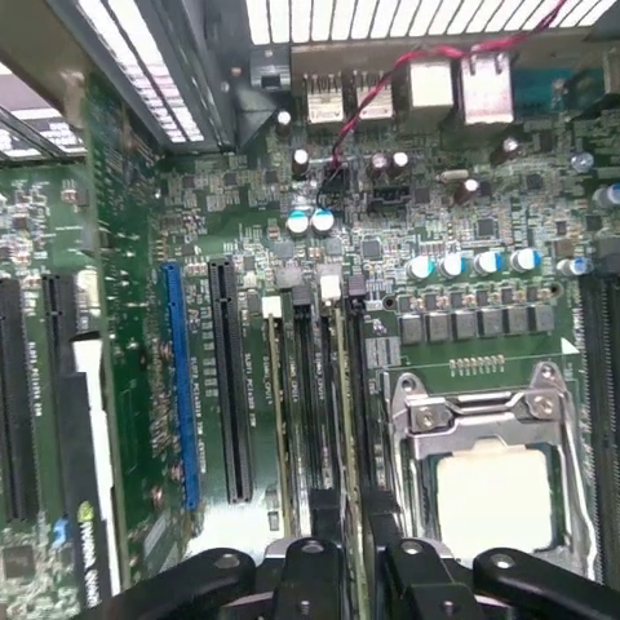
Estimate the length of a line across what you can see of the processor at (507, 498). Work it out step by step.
Physical size ≈ 4.4 cm
Endpoints: (437, 507), (550, 493)
Size in the image = √((550 - 437)² + (507 - 493)²) = 114 px
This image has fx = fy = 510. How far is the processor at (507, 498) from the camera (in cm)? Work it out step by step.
Distance from the camera = focal length × physical size / size in the image = 510 × 4.4 / 114 = 19.7 cm
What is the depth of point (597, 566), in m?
0.201
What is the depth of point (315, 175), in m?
0.199
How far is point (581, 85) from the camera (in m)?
0.192
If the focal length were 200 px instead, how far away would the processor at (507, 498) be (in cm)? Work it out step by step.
Distance from the camera = focal length × physical size / size in the image = 200 × 4.4 / 114 = 7.7 cm
